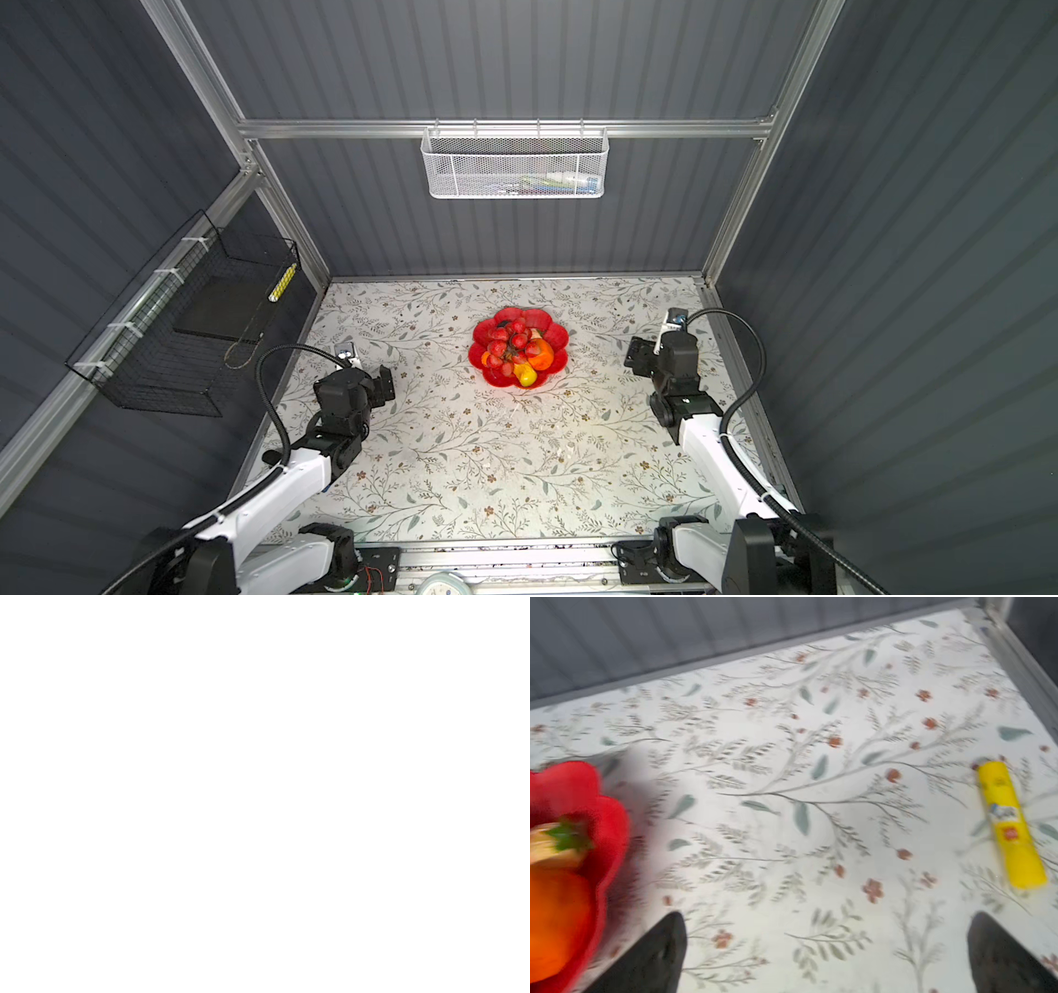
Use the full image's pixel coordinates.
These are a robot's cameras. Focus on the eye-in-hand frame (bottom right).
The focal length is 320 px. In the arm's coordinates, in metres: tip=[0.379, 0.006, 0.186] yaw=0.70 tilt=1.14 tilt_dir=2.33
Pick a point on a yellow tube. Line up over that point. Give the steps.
Yellow tube: pixel (1010, 824)
Spot straight below the gripper: (856, 981)
Error right in the image ≈ 0.128 m
Error up in the image ≈ 0.092 m
Image right, in the arm's axes = (cos(yaw), sin(yaw)) = (cos(0.70), sin(0.70)) = (0.765, 0.644)
Image up, in the arm's axes = (-sin(yaw), cos(yaw)) = (-0.644, 0.765)
Move = error right · image right + error up · image up = 0.128 · (0.765, 0.644) + 0.092 · (-0.644, 0.765) = (0.039, 0.153) m
Goal = tip + move = (0.379, 0.006) + (0.039, 0.153) = (0.418, 0.159) m
Length of the move = √(0.039² + 0.153²) = 0.158 m
Lined up before moving (within 0.02 m)? 0.158 ≥ 0.02, so no
